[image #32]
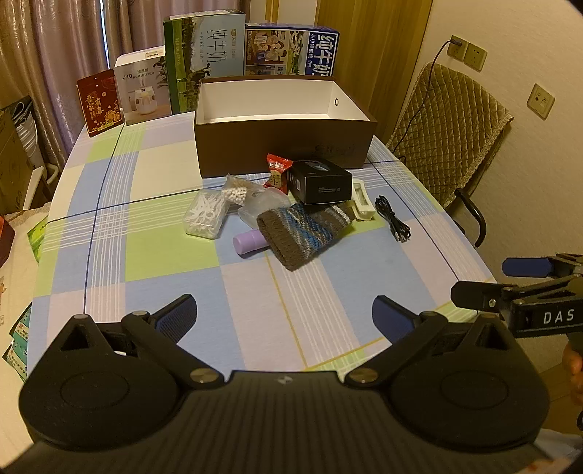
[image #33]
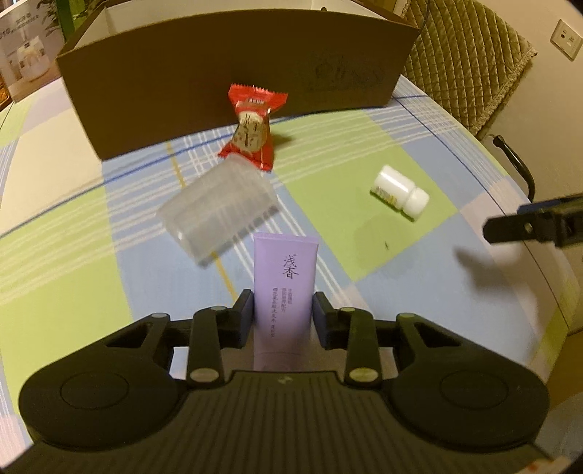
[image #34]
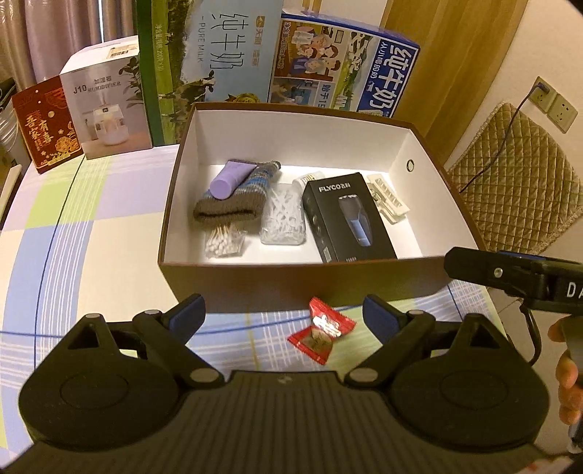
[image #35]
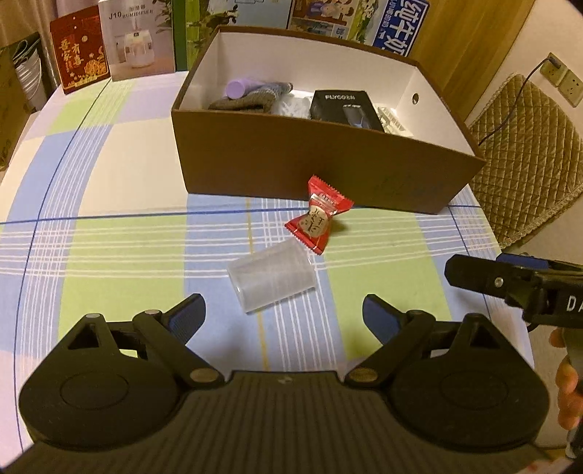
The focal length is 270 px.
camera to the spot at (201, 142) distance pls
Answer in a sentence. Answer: I'd say 233 mm.
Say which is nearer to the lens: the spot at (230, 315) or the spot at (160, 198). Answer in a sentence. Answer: The spot at (230, 315) sits closer.
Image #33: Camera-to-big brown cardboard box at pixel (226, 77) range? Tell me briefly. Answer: Looks like 200 mm.
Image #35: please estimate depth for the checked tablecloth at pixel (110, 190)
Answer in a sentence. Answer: It's about 287 mm away.
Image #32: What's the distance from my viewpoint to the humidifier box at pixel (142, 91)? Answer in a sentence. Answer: The depth is 556 mm.
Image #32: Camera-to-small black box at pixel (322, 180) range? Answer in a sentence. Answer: Its depth is about 413 mm.
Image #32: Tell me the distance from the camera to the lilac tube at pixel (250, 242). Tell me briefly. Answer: Looks like 396 mm.
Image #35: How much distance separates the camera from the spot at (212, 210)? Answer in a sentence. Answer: It's roughly 298 mm from the lens.
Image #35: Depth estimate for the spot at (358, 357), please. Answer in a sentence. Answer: It's roughly 239 mm from the lens.
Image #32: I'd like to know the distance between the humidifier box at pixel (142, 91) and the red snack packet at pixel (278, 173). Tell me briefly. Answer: Around 440 mm, point to point.
